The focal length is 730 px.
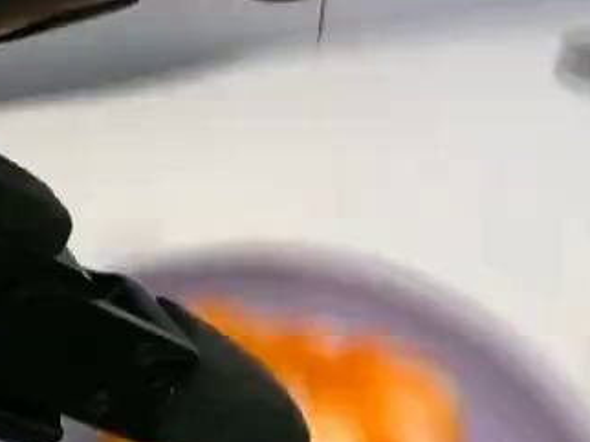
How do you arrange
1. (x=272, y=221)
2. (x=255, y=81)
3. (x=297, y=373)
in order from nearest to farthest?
(x=297, y=373)
(x=272, y=221)
(x=255, y=81)

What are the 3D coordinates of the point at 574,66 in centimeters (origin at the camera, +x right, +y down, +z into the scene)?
(17.9, -10.1, 48.7)

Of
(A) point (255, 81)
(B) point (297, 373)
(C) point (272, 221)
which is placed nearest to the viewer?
(B) point (297, 373)

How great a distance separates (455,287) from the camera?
31.8cm

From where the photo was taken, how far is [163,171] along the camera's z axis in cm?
37.5

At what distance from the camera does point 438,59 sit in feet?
1.602

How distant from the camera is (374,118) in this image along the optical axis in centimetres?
42.7

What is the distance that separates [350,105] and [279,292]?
7.63 inches

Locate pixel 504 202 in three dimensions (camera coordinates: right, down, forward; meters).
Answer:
(0.101, -0.010, 0.369)

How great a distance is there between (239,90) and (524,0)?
0.212 metres

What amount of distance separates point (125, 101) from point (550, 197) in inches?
9.59

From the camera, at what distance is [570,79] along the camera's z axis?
0.473 meters

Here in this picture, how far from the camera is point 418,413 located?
21.3 cm

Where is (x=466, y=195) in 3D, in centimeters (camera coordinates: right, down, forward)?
(8.3, -1.3, 37.1)

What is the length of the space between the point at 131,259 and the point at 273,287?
0.242 ft

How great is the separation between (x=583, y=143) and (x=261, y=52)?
200 mm

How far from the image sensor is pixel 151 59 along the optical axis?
1.474 ft

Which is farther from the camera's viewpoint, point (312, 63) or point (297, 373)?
point (312, 63)

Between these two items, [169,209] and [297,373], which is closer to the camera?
[297,373]

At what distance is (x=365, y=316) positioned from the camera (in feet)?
0.892

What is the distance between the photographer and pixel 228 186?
0.367 meters

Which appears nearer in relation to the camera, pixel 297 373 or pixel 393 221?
pixel 297 373

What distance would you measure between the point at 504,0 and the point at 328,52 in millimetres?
125
